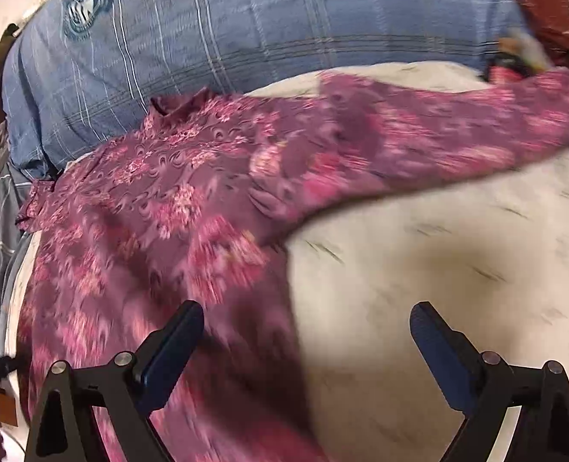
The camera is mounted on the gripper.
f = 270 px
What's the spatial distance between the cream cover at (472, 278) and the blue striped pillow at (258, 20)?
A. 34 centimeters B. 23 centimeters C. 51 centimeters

A

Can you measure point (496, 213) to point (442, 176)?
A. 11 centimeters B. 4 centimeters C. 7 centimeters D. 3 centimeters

B

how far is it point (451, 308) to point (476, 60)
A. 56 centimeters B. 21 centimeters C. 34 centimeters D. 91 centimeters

C

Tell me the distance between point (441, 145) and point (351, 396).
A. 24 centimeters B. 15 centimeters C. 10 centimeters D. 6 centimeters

B

